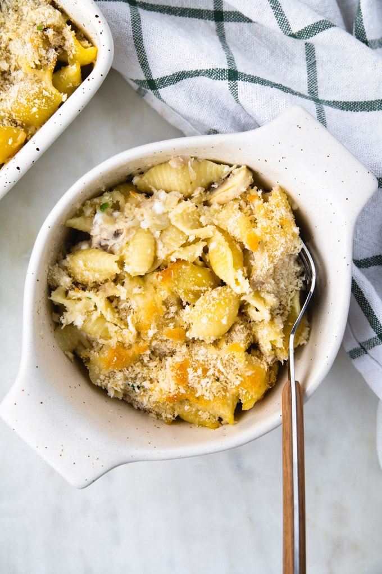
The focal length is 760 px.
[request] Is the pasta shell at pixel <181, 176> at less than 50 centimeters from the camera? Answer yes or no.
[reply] Yes.
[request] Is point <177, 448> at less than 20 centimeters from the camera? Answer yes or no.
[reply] No.
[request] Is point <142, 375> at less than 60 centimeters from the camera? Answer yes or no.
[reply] Yes.
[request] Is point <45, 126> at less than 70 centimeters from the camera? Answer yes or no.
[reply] Yes.
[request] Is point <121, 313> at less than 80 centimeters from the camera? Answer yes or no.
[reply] Yes.
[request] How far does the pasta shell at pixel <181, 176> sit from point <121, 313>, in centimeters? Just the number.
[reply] 6.4
